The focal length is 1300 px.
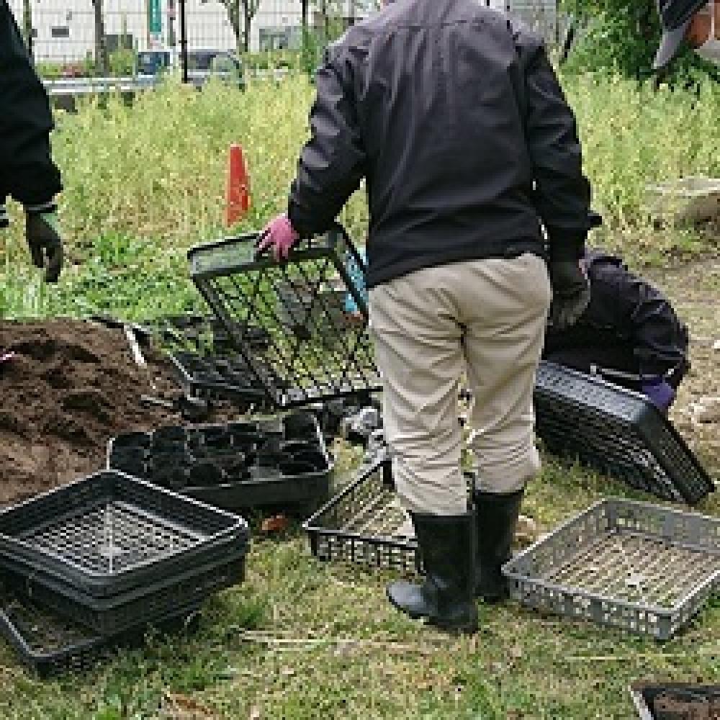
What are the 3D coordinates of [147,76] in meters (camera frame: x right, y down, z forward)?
(-2.17, -2.90, 13.25)

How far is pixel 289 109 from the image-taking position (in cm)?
1051

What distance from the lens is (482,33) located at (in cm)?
350

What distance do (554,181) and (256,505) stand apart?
157cm

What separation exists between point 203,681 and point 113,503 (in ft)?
2.81

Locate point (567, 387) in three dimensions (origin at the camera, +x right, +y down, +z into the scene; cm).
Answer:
(78, 10, 486)

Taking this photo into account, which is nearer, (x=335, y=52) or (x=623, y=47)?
(x=335, y=52)

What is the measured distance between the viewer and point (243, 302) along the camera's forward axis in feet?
18.0

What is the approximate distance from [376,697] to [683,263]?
5842 millimetres

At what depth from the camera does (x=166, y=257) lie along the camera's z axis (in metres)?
8.10

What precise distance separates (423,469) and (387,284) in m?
0.54

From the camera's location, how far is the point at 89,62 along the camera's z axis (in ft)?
55.2

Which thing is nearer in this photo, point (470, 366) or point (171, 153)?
point (470, 366)

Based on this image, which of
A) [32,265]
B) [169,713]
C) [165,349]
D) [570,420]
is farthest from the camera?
[32,265]

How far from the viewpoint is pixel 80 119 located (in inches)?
399

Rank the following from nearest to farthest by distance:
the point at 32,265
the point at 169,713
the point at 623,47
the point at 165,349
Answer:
the point at 169,713 < the point at 165,349 < the point at 32,265 < the point at 623,47

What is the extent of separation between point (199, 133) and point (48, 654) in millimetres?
7021

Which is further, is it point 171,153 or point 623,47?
point 623,47

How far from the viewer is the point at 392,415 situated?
375cm

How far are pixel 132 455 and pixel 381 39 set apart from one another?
1.88 meters

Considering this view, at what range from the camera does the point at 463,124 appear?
3479 mm

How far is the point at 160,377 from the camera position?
583cm

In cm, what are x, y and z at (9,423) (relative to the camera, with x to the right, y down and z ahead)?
(-134, 24, 496)
